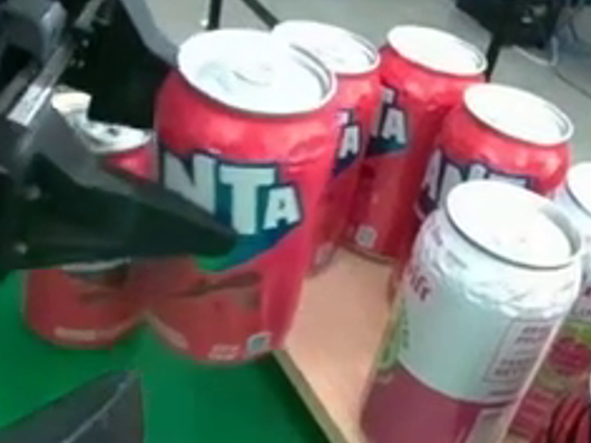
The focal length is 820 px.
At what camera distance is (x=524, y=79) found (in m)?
3.198

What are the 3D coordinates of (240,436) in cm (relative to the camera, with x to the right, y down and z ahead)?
(-2.7, 10.7, 40.4)

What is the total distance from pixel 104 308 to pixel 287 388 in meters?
0.105

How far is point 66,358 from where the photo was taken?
0.426m

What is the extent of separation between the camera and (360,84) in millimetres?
394

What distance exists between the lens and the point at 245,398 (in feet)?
1.397

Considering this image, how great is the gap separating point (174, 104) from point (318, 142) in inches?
1.92

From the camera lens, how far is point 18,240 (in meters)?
0.264

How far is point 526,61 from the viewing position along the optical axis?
11.025ft

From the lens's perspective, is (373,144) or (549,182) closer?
(549,182)

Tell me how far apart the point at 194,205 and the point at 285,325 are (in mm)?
74

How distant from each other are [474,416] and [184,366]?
17.7 centimetres

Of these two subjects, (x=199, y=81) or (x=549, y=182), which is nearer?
(x=199, y=81)

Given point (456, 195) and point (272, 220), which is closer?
point (272, 220)

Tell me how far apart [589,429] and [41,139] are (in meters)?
0.181

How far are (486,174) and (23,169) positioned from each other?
21.3 centimetres

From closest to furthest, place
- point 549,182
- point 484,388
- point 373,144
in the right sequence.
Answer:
point 484,388 → point 549,182 → point 373,144

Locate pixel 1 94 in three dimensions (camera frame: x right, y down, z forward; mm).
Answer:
(-95, -41, 274)

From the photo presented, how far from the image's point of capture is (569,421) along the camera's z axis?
9.27 inches

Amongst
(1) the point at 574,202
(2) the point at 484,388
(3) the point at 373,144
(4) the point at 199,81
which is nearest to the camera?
(4) the point at 199,81

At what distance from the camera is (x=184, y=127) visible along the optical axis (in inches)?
10.65

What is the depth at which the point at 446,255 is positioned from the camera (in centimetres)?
29.5

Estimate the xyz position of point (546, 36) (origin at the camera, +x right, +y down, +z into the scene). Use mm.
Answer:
(1073, -782, 3454)
